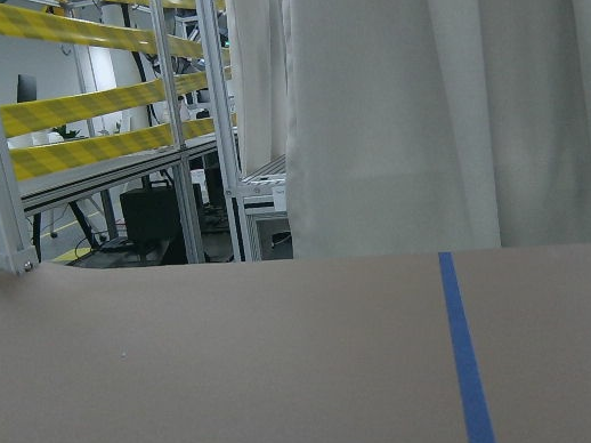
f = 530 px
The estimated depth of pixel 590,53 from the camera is 80 centimetres.
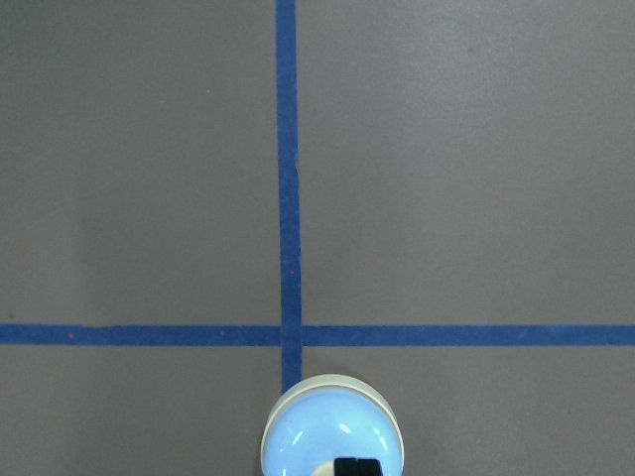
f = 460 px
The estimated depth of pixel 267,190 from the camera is 23 centimetres.
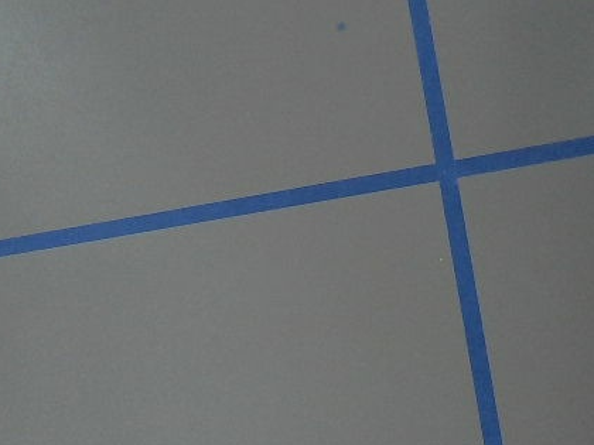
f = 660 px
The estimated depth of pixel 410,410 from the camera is 37 centimetres.
